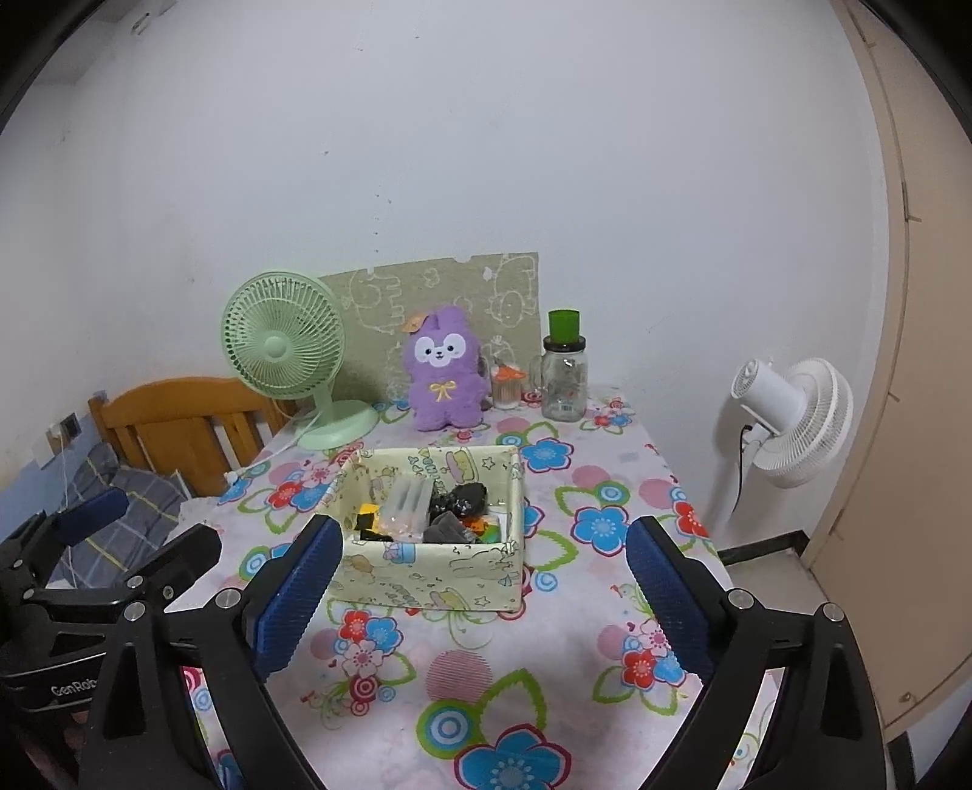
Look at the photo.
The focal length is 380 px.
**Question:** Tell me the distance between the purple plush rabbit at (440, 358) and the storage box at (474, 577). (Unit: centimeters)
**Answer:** 42.3 cm

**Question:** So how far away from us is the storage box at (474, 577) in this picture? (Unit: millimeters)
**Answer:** 294 mm

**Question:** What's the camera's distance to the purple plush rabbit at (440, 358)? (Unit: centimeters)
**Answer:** 63.9 cm

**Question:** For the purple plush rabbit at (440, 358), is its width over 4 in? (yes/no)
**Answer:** yes

